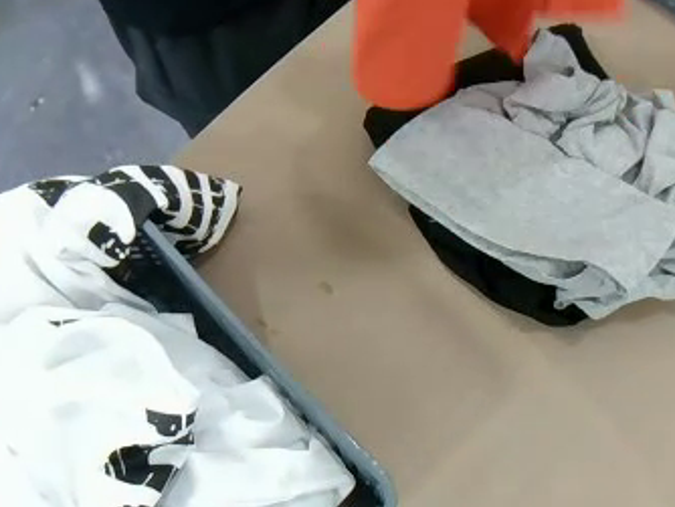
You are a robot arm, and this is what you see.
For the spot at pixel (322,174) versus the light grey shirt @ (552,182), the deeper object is the spot at pixel (322,174).
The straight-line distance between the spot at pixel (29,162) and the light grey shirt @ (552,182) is one hundred fifty-four centimetres.
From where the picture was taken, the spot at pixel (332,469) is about forty-five centimetres away.
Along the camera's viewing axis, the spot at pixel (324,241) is sixty centimetres out.
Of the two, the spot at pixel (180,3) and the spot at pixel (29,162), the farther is the spot at pixel (29,162).
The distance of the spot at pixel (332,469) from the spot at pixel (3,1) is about two hundred four centimetres.
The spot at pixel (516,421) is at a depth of fifty-three centimetres.
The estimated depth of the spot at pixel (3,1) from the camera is one hundred ninety-seven centimetres.
